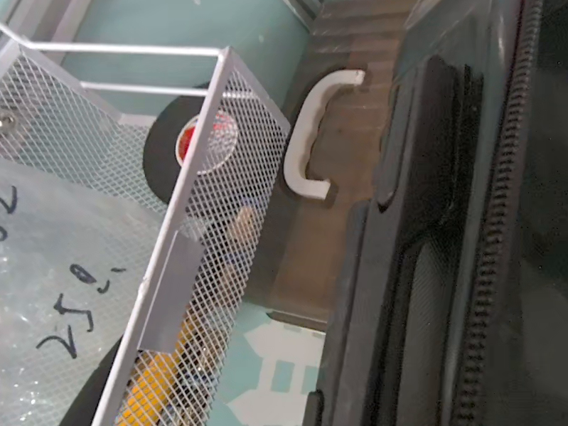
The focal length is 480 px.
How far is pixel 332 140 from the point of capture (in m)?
0.470

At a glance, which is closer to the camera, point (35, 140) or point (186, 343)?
point (186, 343)

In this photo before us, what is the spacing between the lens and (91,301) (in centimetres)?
29.3

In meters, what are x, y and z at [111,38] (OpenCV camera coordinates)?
(-0.127, -0.131, 0.439)

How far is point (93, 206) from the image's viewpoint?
30.1cm

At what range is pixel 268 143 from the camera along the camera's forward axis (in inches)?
12.71

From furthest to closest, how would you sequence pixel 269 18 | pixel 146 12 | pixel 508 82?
1. pixel 269 18
2. pixel 146 12
3. pixel 508 82

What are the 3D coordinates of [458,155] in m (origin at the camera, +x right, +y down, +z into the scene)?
(0.037, -0.012, 0.098)

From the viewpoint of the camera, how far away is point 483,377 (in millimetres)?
72

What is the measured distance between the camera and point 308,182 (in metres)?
0.459

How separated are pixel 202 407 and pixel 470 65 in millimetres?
236

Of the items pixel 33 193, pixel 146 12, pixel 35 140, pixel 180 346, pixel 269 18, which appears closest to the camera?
pixel 180 346

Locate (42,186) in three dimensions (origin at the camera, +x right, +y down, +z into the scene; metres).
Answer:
(-0.113, -0.013, 0.293)

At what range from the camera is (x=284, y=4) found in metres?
0.572

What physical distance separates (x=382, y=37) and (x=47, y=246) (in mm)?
335

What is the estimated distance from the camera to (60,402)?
0.932ft

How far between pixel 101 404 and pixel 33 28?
0.264 meters

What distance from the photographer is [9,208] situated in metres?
0.286

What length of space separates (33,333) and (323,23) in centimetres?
40.2

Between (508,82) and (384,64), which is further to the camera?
(384,64)

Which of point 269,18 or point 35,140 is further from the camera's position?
point 269,18

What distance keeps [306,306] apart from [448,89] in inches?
13.64

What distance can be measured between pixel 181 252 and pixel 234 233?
0.046 m
